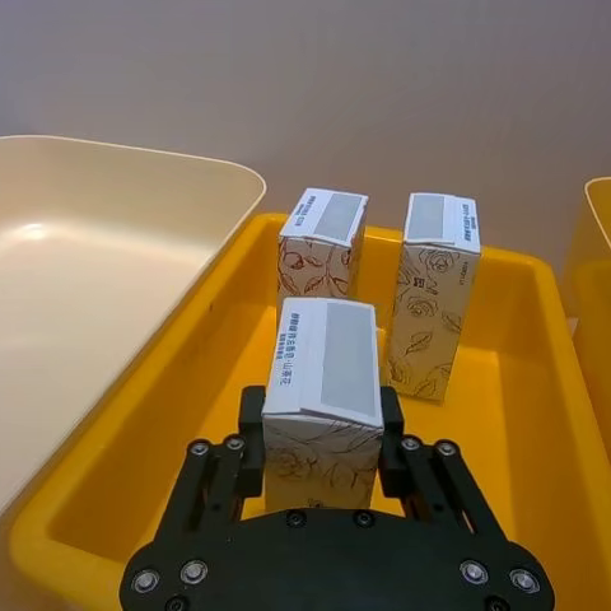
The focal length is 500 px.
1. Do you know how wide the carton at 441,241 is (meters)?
That'd be about 0.034m.
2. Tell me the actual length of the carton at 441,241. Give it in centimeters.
Looks like 11.1cm.
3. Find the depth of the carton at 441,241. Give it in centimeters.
22.9cm.
